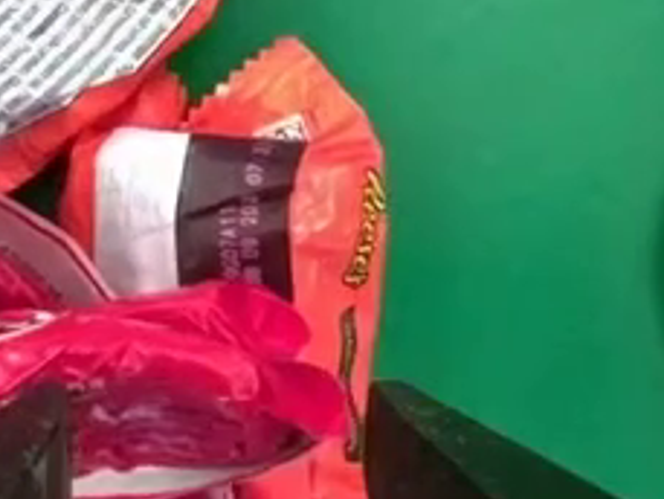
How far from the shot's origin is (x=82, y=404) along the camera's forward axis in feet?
0.357

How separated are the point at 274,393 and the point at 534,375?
5.6cm

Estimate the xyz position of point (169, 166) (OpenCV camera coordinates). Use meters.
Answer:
(-0.022, -0.011, 0.125)

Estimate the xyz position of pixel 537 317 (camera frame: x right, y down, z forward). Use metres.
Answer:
(0.030, 0.010, 0.152)

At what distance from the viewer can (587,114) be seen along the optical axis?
14.9 centimetres

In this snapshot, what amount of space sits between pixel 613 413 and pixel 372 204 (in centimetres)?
5.2

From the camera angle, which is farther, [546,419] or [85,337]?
[546,419]

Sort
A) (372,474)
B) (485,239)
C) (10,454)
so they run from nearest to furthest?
1. (10,454)
2. (372,474)
3. (485,239)

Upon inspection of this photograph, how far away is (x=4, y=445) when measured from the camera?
0.263 feet

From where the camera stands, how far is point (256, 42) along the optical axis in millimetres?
143

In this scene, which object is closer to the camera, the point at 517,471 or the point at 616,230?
the point at 517,471

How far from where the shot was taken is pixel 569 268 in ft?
0.497

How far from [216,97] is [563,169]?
0.174ft

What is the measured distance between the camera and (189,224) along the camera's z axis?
0.124 m

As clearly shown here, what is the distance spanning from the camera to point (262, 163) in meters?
0.126

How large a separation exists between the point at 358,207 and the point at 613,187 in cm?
4.1

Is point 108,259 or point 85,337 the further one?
point 108,259

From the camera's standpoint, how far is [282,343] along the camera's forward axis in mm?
115

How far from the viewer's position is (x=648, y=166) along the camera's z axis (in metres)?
0.150

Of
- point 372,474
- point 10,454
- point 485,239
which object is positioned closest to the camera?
point 10,454

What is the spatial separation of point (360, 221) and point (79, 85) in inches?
1.69

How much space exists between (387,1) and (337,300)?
45mm

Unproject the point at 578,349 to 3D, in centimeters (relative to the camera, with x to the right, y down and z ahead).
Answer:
(3.6, 1.5, 15.3)
